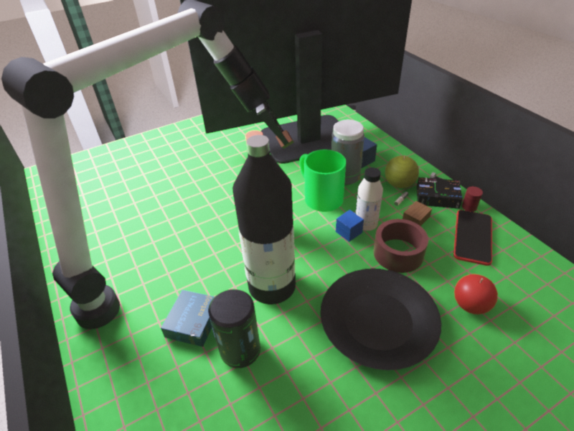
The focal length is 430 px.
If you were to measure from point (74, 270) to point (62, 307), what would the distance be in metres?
0.158

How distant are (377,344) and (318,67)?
624 millimetres

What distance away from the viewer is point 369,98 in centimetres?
111.6

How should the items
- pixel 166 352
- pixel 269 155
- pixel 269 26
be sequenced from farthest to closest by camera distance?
pixel 269 26 > pixel 166 352 > pixel 269 155

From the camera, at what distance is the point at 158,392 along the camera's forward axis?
2.123ft

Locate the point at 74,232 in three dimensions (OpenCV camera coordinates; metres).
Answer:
(-0.310, 0.025, 0.625)

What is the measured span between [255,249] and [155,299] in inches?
9.48

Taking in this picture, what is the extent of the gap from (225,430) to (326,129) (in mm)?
789

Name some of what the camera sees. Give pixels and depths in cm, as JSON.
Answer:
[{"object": "cylinder", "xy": [472, 199], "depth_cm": 88.7}, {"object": "bottle", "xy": [265, 224], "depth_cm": 62.3}, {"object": "can", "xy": [235, 327], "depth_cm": 59.1}]

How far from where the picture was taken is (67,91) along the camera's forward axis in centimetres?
52.1

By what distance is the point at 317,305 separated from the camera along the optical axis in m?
0.751

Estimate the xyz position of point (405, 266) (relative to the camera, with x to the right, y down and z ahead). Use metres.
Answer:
(0.216, 0.094, 0.785)

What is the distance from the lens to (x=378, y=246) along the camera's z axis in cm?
79.5

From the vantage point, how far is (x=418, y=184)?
944 mm

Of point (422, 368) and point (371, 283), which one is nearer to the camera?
point (422, 368)

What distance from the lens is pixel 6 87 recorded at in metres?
0.515

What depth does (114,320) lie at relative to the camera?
29.29 inches

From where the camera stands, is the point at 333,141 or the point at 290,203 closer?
the point at 290,203
